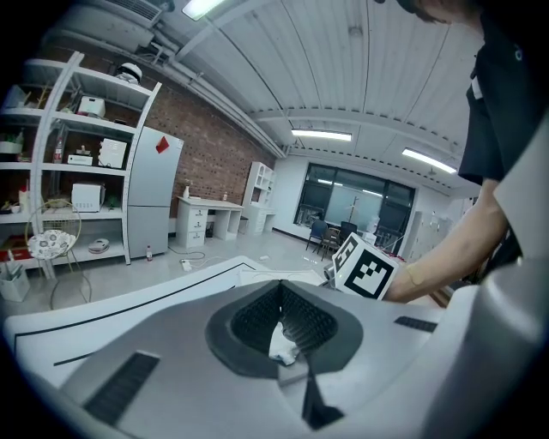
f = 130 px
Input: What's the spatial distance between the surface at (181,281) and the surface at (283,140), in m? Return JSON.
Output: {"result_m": 4.20}
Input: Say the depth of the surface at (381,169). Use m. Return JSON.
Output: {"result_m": 2.98}
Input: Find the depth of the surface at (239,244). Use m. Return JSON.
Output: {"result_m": 2.58}
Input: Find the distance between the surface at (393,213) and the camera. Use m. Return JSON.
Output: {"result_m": 3.17}
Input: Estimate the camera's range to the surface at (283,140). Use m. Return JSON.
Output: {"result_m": 3.59}
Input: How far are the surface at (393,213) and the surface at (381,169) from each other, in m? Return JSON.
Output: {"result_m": 1.38}
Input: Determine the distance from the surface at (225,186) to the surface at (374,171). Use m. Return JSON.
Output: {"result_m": 4.09}
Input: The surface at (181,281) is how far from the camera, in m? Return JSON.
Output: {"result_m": 0.30}
